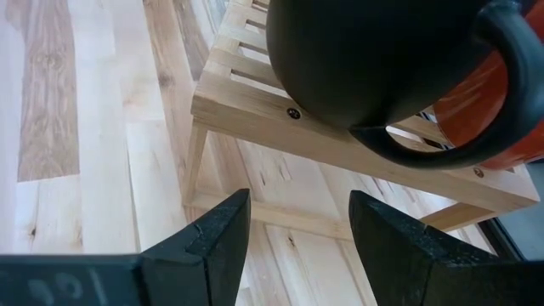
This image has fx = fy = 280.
The point at (19, 195) lies at roughly 25 cm from the camera.
In the comparison between the point at (520, 231) and the point at (301, 255), the closer to the camera is the point at (301, 255).
From the camera, the point at (72, 98) is more distant than the point at (464, 204) by 6 cm.
